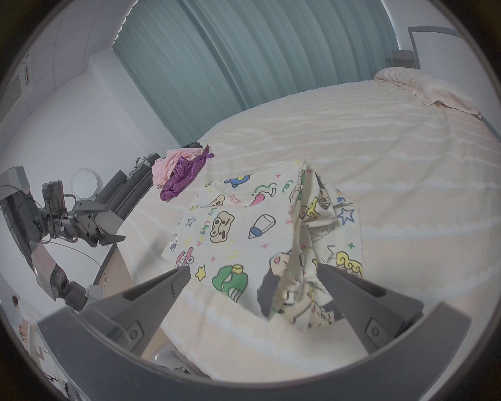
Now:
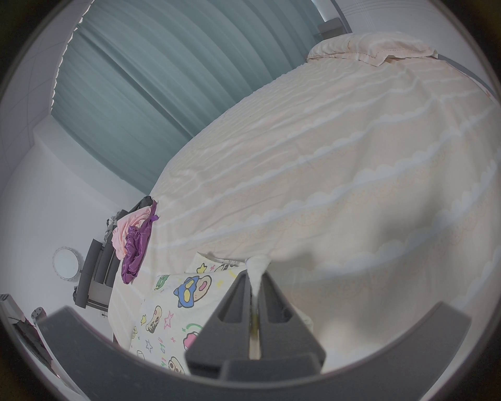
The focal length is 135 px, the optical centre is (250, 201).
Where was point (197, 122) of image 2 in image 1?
[256, 97]
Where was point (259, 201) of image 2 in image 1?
[326, 152]
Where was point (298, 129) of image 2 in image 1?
[357, 124]
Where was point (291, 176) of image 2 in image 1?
[349, 145]
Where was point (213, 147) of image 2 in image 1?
[280, 118]
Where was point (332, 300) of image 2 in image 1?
[369, 198]
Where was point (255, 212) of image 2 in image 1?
[323, 157]
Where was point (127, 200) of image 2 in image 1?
[162, 147]
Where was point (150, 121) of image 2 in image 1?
[213, 81]
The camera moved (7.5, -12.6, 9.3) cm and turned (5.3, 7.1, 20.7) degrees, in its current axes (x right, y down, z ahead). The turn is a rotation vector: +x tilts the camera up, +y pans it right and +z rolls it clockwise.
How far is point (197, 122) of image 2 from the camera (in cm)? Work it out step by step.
Same point in image 1: (256, 97)
Lens distortion: too large to triangulate
Depth by eye ≈ 124.6 cm
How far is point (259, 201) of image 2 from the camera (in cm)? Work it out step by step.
Same point in image 1: (326, 152)
Lens distortion: too large to triangulate
Depth by eye ≈ 19.3 cm
